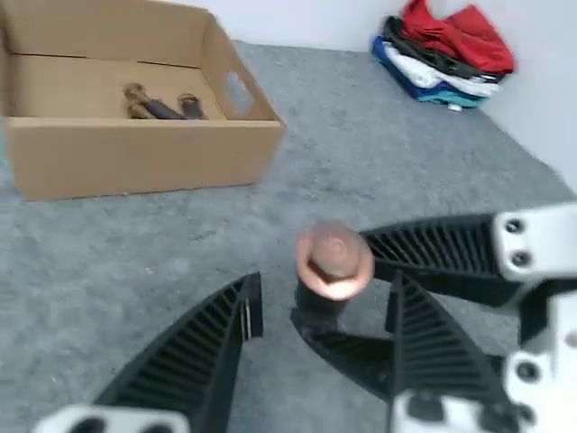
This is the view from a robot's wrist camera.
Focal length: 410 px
Measured from the camera, the copper bolt at pixel <335, 262> is 111mm away.
The distance from the camera to the box at pixel <73, 51> comes out to 391mm.
Side to side, the width of the copper bolt at pixel <335, 262> is about 21mm.
